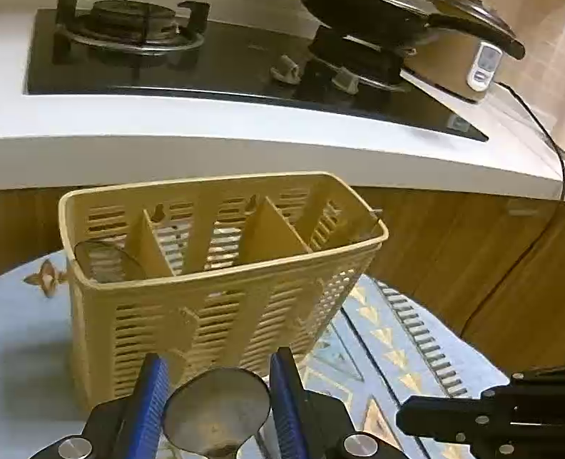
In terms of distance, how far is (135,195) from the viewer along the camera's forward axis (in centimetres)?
23.8

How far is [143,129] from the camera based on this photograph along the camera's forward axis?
0.359 meters

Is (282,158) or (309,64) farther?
(309,64)

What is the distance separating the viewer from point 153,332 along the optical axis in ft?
0.702

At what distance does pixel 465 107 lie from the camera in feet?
3.089

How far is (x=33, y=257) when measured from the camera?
0.379 metres

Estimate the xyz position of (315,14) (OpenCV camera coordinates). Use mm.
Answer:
(69, -383, 720)

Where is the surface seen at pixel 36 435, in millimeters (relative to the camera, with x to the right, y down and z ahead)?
(-161, 137, 235)

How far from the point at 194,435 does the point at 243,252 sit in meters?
0.204

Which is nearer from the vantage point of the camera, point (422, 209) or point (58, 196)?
point (58, 196)

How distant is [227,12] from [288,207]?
0.756 metres

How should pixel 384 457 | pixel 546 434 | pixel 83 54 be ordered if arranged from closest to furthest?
pixel 384 457 → pixel 546 434 → pixel 83 54

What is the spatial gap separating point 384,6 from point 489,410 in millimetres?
620

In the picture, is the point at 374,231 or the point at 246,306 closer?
the point at 246,306

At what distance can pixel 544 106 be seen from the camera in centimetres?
131.7

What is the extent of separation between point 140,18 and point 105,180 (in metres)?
0.309

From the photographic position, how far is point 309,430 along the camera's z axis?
3.45 inches

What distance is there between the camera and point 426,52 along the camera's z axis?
98.7 centimetres

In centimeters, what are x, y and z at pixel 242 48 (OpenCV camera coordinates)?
(-5.7, -28.8, 65.8)

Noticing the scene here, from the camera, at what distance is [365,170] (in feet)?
1.640

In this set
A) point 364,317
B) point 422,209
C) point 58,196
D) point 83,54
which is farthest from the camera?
point 422,209

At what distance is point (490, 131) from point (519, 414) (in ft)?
2.489

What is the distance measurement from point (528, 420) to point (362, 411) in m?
0.164
